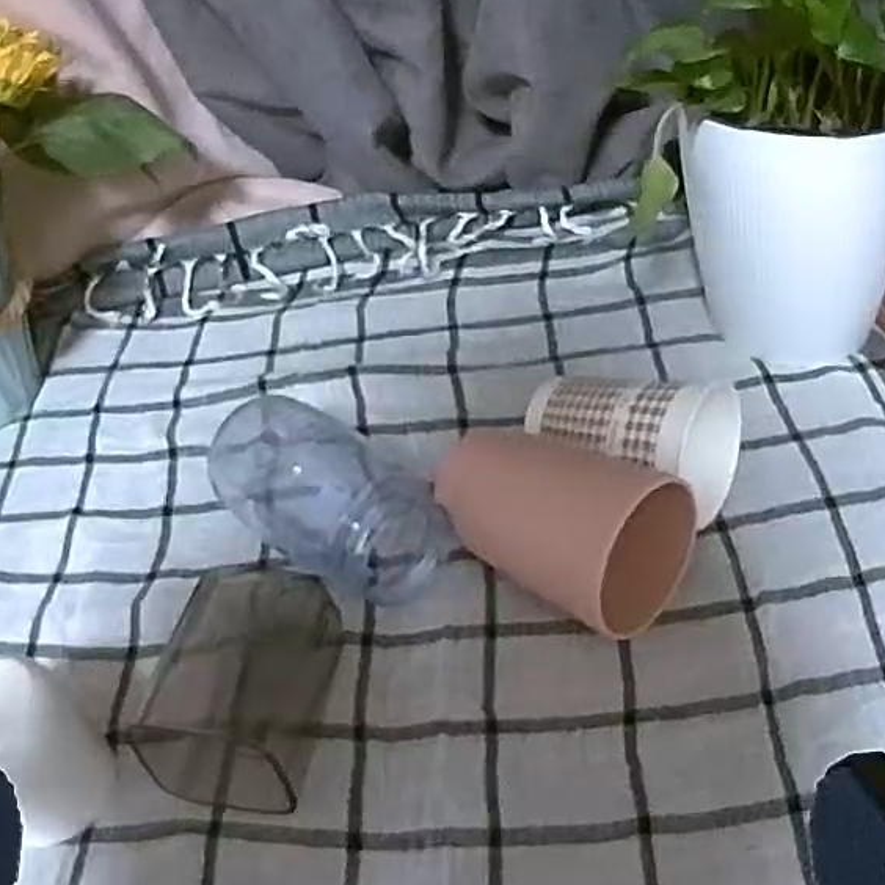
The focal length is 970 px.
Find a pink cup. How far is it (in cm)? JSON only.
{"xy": [581, 531], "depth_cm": 39.3}
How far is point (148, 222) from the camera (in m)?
0.720
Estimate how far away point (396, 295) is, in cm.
68.2
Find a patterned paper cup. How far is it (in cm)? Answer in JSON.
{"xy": [636, 419], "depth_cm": 44.4}
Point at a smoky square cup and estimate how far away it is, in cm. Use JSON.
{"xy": [233, 692], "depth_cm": 43.2}
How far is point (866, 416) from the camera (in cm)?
50.2
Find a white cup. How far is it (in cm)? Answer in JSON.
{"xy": [24, 742], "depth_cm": 36.3}
